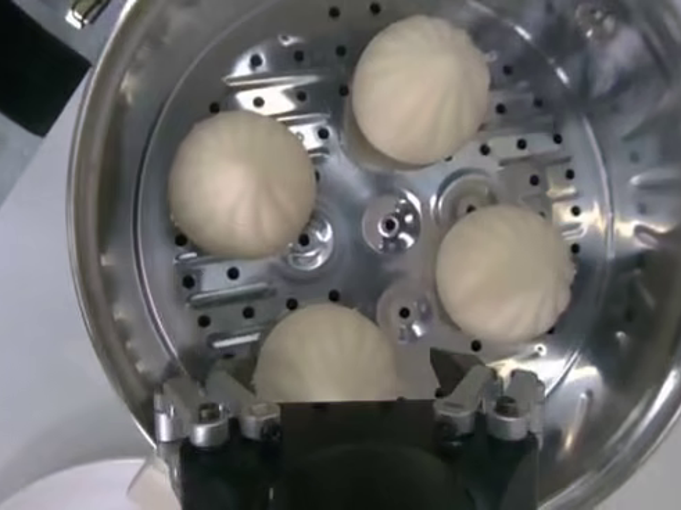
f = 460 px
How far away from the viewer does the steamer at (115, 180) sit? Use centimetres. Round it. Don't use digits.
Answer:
twenty centimetres
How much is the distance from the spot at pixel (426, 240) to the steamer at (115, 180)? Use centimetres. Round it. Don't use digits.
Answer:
sixteen centimetres
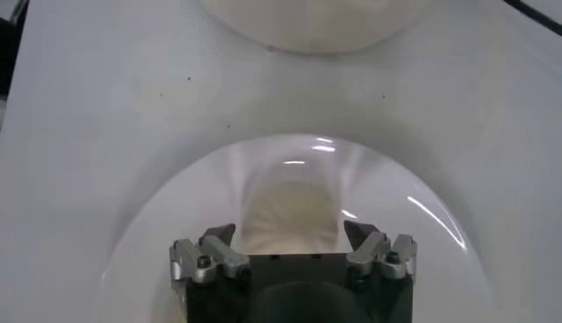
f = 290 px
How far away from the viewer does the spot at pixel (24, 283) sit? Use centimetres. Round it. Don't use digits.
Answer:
twenty-four centimetres
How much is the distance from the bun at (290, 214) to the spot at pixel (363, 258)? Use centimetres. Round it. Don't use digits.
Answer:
ten centimetres
